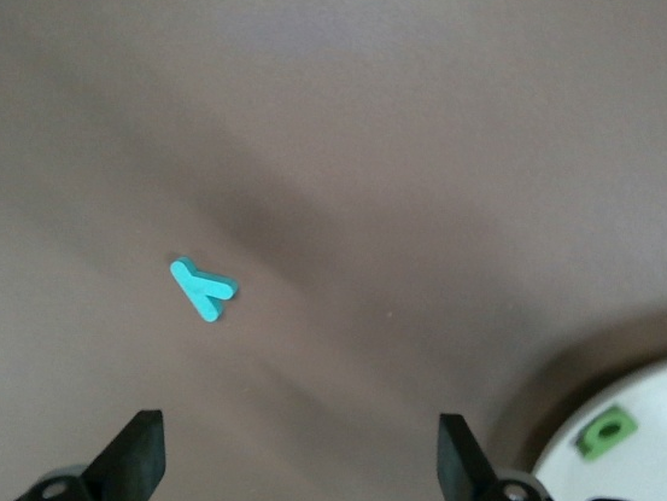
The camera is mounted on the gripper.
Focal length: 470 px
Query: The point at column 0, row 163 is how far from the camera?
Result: 22.9 cm
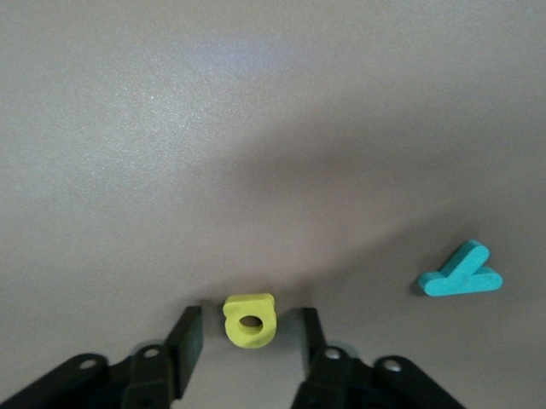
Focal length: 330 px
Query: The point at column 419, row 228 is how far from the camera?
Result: 15.3 cm
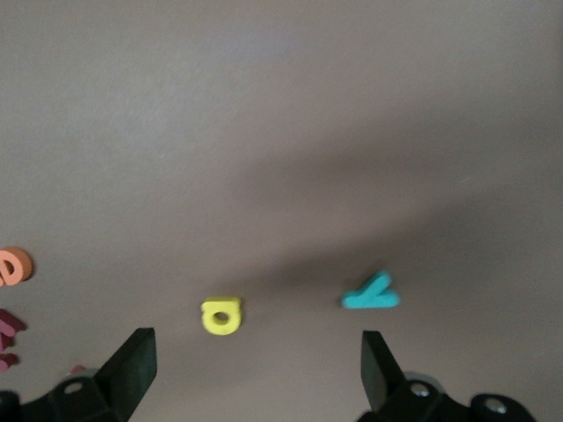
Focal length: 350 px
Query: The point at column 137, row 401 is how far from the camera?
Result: 13.1 cm
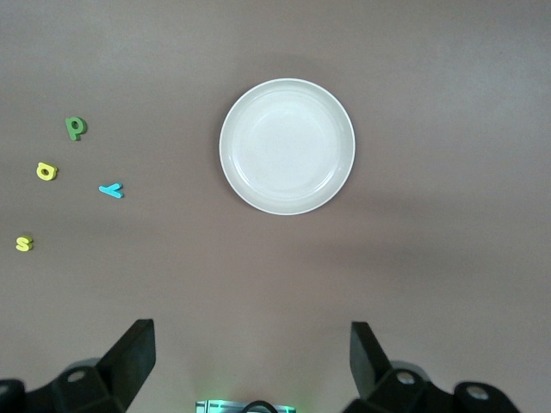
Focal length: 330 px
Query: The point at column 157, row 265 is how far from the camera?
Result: 56.3 cm
